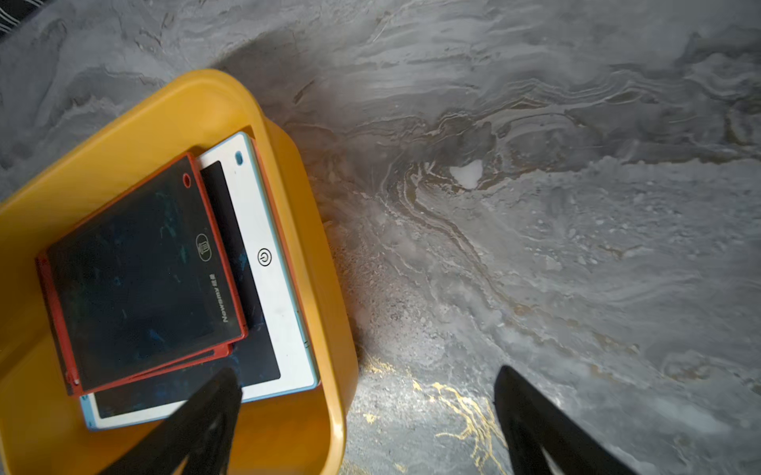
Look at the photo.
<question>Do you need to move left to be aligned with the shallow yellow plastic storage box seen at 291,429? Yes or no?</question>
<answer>yes</answer>
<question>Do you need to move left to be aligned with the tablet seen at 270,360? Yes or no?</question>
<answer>yes</answer>
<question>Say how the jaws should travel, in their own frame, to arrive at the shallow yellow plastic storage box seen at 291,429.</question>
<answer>left 58 millimeters / down 118 millimeters / forward 51 millimeters</answer>
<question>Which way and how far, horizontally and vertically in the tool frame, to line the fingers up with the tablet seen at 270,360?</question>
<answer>left 74 millimeters / down 77 millimeters</answer>
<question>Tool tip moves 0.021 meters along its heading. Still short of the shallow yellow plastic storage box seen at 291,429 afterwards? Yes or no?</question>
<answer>yes</answer>
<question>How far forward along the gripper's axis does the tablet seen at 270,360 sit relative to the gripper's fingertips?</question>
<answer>around 73 millimeters</answer>
